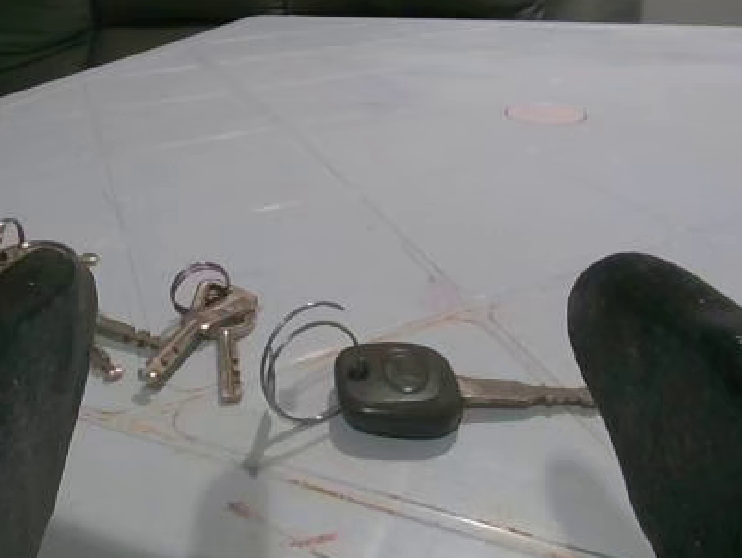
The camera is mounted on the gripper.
Range to the black key fob?
194 mm

Would a 65 mm slot accommodate the black key fob widthwise?
Yep

